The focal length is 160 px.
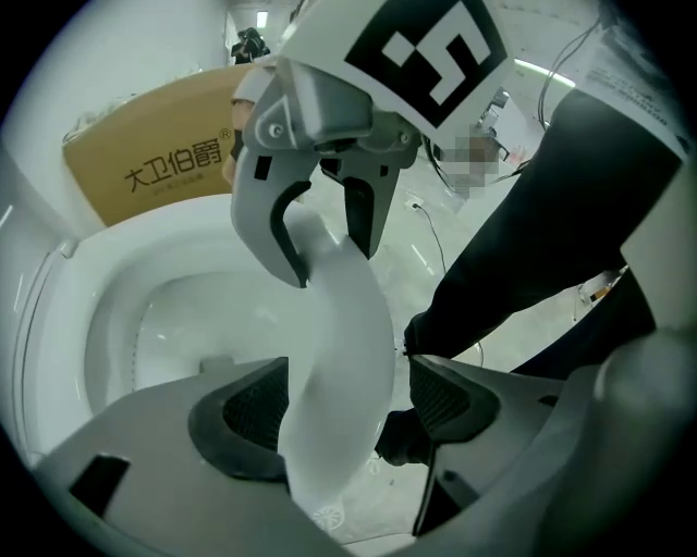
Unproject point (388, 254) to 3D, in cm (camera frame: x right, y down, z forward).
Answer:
(18.9, -11.3, 79.7)

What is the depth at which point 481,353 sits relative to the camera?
1.997ft

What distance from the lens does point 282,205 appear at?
103mm

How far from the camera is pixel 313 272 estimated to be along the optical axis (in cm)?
14.2

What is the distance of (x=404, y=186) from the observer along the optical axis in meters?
1.254

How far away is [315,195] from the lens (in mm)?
963

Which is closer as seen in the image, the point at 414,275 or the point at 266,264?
the point at 266,264

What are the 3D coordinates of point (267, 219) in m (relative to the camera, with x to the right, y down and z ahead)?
(-0.056, -0.039, 0.102)

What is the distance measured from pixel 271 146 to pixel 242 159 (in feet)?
0.069

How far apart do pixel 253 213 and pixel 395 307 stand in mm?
634

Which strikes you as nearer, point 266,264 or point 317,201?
point 266,264

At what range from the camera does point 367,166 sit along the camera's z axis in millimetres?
109

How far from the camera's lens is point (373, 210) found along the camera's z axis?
131 millimetres

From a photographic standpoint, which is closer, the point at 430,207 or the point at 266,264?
the point at 266,264

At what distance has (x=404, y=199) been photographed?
3.683 feet

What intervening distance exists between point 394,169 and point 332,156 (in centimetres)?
5.2

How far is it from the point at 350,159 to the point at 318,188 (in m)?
1.059
